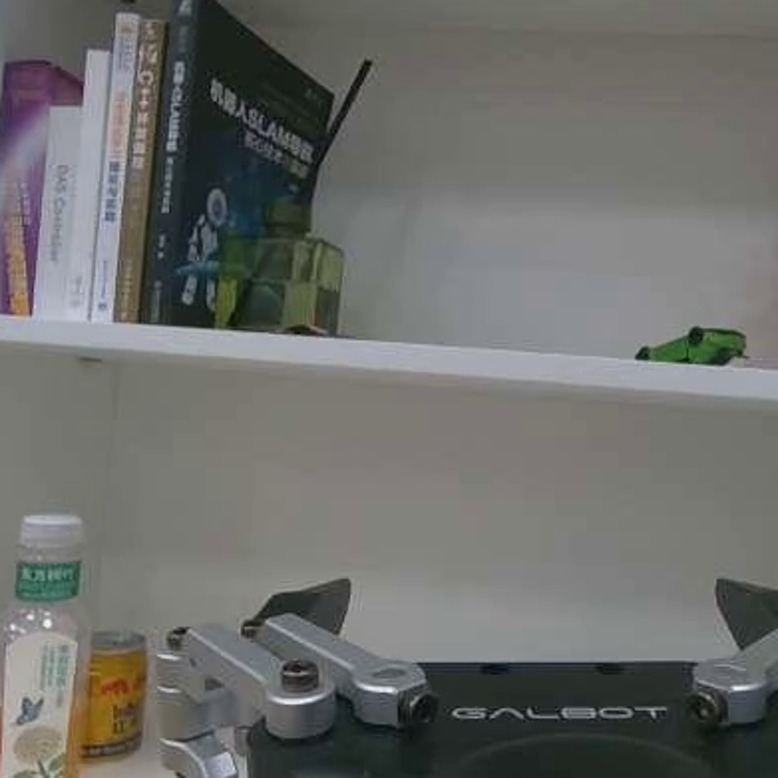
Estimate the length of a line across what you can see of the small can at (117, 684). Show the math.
True span ≈ 9.8 cm
Endpoints: (111, 757), (122, 632)
Span in the image = sqrt((122 - 111)^2 + (757 - 632)^2) = 125 px
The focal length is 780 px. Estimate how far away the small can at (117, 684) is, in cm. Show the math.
Depth = focal length * true span / span in the image = 780 * 9.8 / 125 = 61.2 cm
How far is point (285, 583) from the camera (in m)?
0.753
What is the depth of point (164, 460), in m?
0.770
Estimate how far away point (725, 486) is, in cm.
70.2
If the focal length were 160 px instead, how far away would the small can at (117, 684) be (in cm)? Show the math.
Depth = focal length * true span / span in the image = 160 * 9.8 / 125 = 12.5 cm
